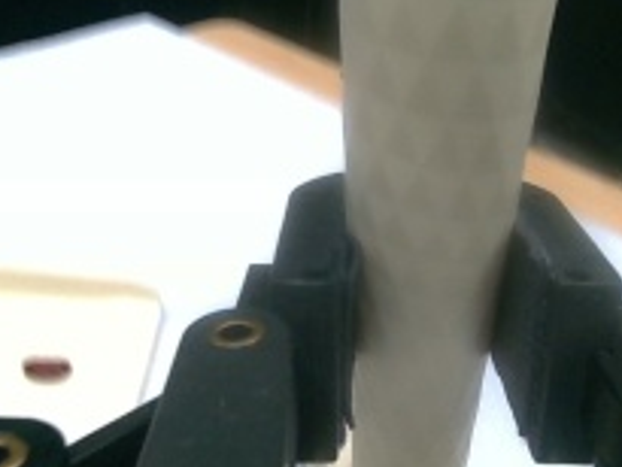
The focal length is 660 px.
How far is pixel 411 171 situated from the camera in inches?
2.98

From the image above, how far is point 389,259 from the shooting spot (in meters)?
0.085

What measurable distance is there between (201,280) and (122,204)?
0.076 meters

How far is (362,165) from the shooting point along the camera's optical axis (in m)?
0.080

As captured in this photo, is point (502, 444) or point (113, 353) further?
point (113, 353)

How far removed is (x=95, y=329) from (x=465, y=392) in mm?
226

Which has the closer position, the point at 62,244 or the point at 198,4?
the point at 62,244

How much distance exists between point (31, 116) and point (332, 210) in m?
0.392

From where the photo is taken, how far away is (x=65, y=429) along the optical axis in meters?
0.253

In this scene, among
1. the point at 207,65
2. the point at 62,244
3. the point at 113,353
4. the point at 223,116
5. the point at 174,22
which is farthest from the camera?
the point at 174,22

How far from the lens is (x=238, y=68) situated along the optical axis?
52.7 cm

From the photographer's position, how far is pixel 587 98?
173.2cm

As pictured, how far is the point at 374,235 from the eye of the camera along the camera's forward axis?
0.084 meters

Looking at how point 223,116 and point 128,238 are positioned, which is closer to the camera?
point 128,238

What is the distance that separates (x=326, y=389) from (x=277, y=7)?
1554 millimetres

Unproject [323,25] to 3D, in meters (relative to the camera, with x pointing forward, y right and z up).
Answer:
(1.570, 0.031, 0.499)

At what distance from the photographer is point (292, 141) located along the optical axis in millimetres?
443

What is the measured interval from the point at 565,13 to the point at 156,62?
59.38 inches

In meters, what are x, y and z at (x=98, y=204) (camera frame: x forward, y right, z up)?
(0.367, -0.114, 0.016)

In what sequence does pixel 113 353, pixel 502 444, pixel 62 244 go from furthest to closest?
1. pixel 62 244
2. pixel 113 353
3. pixel 502 444

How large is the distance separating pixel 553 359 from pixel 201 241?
28.7 centimetres

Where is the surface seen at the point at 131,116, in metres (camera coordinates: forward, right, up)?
(0.448, -0.118, 0.078)

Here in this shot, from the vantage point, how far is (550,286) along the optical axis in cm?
7.4
